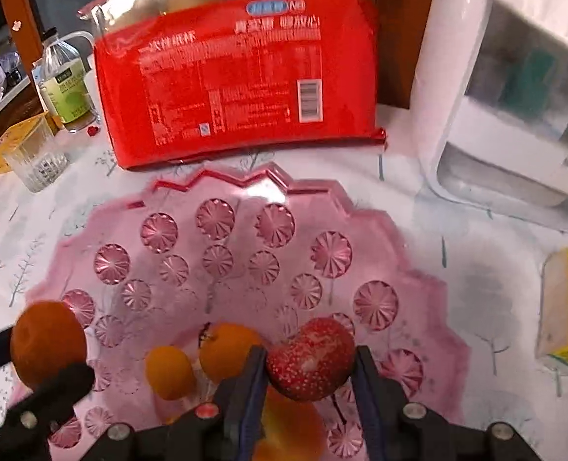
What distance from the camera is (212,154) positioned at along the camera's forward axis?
0.32 meters

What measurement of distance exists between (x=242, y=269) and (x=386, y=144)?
22.1 centimetres

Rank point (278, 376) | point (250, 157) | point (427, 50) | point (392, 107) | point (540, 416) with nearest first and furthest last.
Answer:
point (278, 376) → point (540, 416) → point (427, 50) → point (250, 157) → point (392, 107)

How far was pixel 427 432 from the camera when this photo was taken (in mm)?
58

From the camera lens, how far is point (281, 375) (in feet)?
0.31

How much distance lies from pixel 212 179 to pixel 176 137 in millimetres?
108

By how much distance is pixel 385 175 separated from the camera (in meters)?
0.29

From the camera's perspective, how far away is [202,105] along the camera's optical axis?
0.850ft

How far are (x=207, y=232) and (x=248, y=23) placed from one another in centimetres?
18.7

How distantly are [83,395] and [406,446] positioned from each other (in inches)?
5.34

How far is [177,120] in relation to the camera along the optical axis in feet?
0.87

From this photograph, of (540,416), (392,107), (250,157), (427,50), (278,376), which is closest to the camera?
(278,376)

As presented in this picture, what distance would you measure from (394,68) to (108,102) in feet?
1.11

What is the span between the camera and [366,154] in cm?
30.9

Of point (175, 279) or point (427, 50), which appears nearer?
point (175, 279)

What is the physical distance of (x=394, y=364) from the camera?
0.473 feet

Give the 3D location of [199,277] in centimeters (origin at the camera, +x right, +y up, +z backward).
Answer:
(-6.2, -3.3, -21.2)

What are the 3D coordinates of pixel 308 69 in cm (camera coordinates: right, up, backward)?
(1.9, 14.9, -24.7)

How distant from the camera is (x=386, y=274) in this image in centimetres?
16.4

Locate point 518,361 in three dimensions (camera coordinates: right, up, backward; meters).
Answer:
(0.186, -0.098, -0.168)

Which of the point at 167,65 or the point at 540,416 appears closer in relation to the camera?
the point at 540,416

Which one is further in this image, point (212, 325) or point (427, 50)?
point (427, 50)

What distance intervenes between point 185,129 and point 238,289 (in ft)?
0.54
